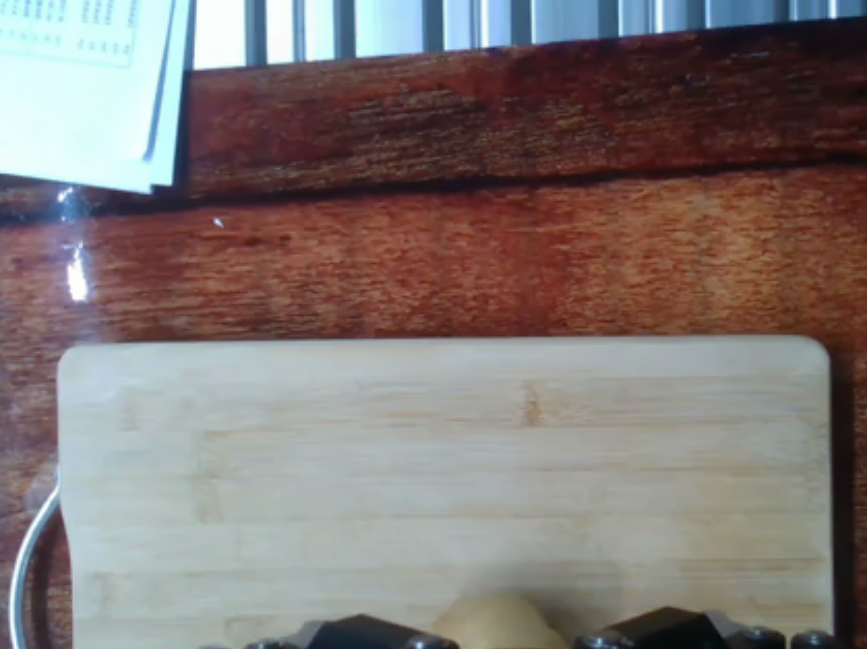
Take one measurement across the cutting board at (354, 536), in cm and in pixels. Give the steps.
True span ≈ 32.8 cm
Edge pixels: (70, 544), (827, 525)
Span in pixels = √((827 − 70)² + (544 − 525)²) = 757 px
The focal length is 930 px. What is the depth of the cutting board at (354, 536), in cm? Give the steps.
Distance = focal length × true span / span in pixels = 930 × 32.8 / 757 = 40.3 cm
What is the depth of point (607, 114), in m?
0.425
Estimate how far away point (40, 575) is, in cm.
42.0
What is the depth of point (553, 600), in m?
0.407
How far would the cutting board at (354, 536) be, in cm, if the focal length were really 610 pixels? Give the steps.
Distance = focal length × true span / span in pixels = 610 × 32.8 / 757 = 26.4 cm
